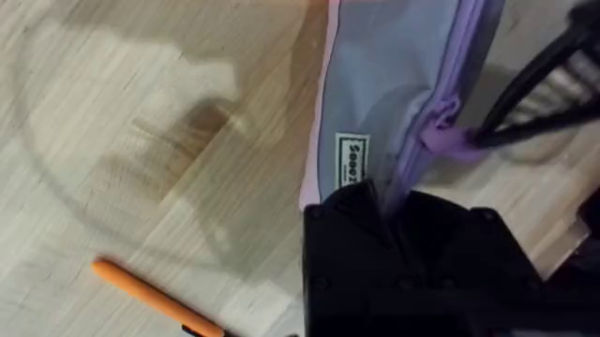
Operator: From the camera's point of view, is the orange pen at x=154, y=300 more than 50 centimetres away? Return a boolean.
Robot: false
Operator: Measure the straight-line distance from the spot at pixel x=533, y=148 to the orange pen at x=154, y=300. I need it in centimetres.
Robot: roughly 34.4 centimetres
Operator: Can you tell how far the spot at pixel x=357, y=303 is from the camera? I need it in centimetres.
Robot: roughly 11.2 centimetres
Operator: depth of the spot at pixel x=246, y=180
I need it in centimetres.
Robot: roughly 25.0 centimetres
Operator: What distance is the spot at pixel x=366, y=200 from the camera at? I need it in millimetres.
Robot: roughly 167 millimetres
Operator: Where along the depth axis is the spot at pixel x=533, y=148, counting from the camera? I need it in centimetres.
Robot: roughly 30.8 centimetres
